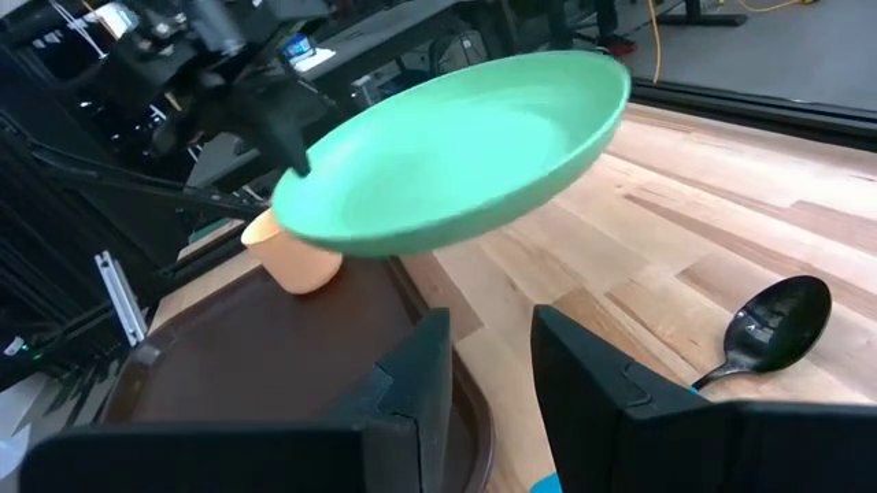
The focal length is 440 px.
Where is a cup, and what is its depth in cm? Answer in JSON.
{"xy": [303, 266], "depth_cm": 49.9}
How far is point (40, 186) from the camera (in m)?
0.601
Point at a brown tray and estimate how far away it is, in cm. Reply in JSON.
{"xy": [261, 340], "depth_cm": 49.2}
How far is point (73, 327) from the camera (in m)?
0.732
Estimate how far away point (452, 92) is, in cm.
38.8
